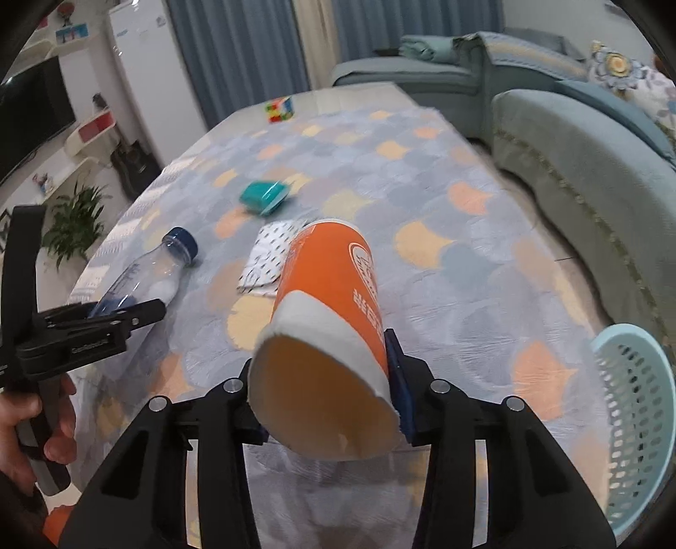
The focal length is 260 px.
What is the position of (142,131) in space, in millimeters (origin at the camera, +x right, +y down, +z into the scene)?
(-1557, -1142, 1393)

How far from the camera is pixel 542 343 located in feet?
0.429

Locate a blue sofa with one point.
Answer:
(591, 161)

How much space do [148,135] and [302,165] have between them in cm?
194.0

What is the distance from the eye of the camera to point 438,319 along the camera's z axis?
0.534ft

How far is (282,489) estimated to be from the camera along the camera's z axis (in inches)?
4.19

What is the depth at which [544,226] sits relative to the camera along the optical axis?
0.706m

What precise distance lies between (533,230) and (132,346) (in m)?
0.408

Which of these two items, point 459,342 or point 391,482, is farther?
point 459,342

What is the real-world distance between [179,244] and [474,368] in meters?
0.269

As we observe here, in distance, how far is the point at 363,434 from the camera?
73 mm

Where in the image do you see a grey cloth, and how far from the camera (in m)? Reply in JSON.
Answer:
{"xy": [422, 177], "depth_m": 0.279}

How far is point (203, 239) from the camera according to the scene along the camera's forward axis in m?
0.276

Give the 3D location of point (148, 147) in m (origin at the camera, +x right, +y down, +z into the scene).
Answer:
(-1.533, -1.028, 1.495)

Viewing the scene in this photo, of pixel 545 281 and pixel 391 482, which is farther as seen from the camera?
pixel 545 281

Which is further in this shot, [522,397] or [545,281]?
[545,281]

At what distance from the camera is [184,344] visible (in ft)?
0.600

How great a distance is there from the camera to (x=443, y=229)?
0.713 feet

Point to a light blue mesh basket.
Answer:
(633,422)

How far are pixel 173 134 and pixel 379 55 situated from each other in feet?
5.448

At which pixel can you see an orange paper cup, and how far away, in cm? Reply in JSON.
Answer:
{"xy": [333, 321], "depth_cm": 7.1}
